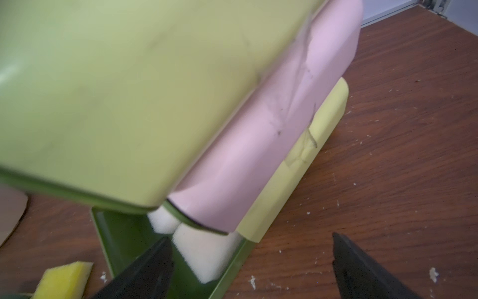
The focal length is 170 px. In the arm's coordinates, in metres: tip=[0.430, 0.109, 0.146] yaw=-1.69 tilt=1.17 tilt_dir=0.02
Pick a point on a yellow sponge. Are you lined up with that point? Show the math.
Yellow sponge: at (62, 283)
Where the gripper would land if lowered straight down: (278, 269)
Gap right in the picture ≈ -0.303 m
Gap up in the picture ≈ -0.012 m
Picture right, in the arm's axes = (cos(yaw), sin(yaw)) = (cos(-1.69), sin(-1.69)) = (-0.119, -0.993)
Picture up, in the arm's axes = (-sin(yaw), cos(yaw)) = (0.993, -0.119)
Move = gap right * picture right + gap up * picture up = -0.303 * (-0.119, -0.993) + (-0.012) * (0.993, -0.119) = (0.024, 0.302) m
Goal = tip + move = (0.430, 0.109) + (0.024, 0.302) = (0.454, 0.411) m
Distance to move = sqrt(0.024^2 + 0.302^2) = 0.303 m
Lined up (within 0.02 m)? 0.303 >= 0.02, so no
